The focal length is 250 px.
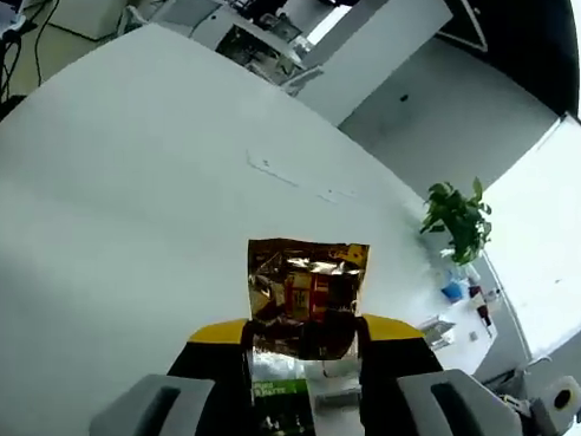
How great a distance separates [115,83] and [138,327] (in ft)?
1.43

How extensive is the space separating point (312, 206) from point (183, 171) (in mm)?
284

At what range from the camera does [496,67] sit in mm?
1929

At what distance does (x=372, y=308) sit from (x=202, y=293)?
0.33 m

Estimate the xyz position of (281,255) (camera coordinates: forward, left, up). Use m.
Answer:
(0.114, 0.004, -0.017)

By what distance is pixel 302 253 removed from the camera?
0.11 meters

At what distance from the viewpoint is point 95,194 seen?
0.758 ft

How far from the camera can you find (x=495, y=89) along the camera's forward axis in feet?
6.44

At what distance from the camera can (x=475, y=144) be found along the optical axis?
2148mm

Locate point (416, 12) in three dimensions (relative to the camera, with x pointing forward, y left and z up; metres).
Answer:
(1.875, -1.437, 2.376)

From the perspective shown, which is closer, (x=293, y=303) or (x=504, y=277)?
(x=293, y=303)

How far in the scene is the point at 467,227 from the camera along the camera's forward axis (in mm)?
828

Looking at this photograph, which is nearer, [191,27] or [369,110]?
[191,27]

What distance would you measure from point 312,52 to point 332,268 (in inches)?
135.91

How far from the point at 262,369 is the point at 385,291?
375 mm

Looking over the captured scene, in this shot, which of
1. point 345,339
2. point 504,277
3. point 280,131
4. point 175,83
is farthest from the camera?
point 504,277

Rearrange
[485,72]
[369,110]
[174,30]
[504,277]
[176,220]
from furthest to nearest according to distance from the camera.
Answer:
1. [369,110]
2. [485,72]
3. [504,277]
4. [174,30]
5. [176,220]

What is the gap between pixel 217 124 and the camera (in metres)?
0.49

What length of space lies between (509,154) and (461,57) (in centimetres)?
172.7

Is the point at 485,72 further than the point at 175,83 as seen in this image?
Yes

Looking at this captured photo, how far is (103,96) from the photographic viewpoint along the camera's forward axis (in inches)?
12.10

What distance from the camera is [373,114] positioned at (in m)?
3.44

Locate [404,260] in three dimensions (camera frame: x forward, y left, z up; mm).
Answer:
(705, -348, -135)
